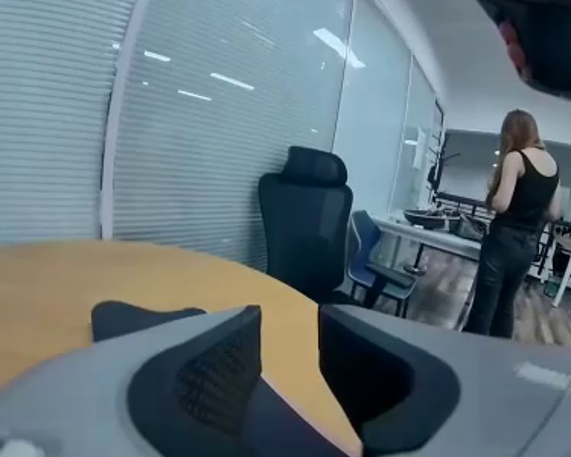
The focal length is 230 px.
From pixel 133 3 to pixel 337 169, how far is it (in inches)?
43.27

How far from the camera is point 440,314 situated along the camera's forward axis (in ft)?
6.20

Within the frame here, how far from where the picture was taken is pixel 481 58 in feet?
7.66

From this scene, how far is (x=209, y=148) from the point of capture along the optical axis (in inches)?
32.18

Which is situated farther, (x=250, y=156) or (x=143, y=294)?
(x=250, y=156)

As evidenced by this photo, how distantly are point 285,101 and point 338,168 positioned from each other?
429mm

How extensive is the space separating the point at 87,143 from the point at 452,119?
467.0cm

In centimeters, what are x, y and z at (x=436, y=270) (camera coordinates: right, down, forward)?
(208.4, 63.0, 288.1)

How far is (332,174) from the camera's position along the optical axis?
1.13 meters

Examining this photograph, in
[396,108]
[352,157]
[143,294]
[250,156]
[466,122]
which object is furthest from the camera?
[466,122]

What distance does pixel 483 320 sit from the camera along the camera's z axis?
1093 millimetres

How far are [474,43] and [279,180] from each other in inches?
158.33

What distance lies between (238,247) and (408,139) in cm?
210.8

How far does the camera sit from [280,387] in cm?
31.4

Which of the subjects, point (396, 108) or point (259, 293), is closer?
point (259, 293)

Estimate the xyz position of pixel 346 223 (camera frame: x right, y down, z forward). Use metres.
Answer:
(0.331, -0.026, 1.229)

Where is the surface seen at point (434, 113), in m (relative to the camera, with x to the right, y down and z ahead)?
(2.161, -1.594, 2.688)

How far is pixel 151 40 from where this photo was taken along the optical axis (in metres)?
0.53

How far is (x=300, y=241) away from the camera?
109.8 cm

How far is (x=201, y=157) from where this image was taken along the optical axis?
31.93 inches

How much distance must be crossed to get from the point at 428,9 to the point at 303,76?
8.709 feet

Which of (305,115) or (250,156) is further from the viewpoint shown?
(305,115)

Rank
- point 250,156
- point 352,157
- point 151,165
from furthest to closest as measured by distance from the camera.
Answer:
point 352,157
point 250,156
point 151,165
